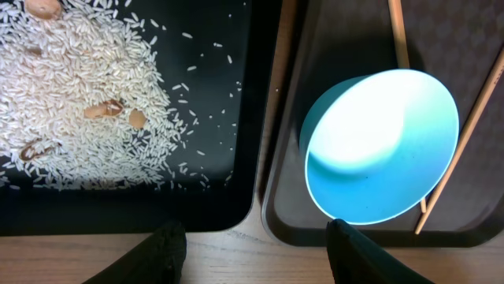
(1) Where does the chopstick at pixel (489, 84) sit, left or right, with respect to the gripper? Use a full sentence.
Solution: With the gripper as reference, the chopstick at pixel (489, 84) sits to the right.
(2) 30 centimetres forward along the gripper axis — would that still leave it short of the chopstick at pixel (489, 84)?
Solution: Nope
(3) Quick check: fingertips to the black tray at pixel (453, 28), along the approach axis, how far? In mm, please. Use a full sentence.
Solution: The remaining forward travel before the fingers are even with the black tray at pixel (453, 28) is 158 millimetres.
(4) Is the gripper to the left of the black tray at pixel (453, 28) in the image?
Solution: Yep
